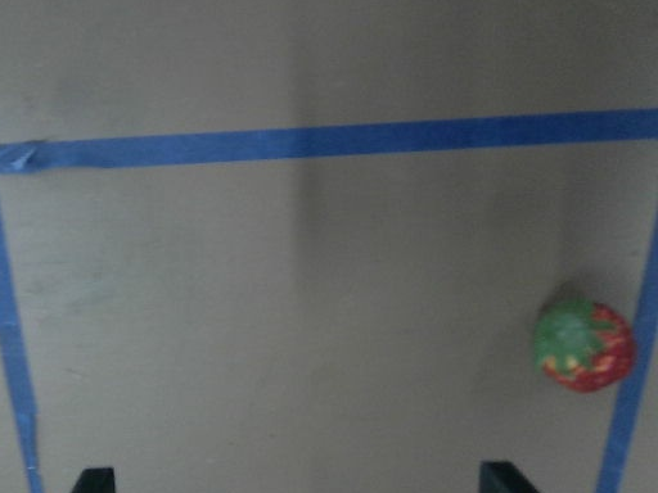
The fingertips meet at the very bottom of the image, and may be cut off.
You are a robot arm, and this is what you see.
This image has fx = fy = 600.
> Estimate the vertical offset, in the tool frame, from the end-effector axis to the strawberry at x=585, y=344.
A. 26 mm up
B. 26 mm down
A.
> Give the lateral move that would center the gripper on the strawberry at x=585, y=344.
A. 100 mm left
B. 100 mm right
B.
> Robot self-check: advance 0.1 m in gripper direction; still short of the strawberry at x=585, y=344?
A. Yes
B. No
B.
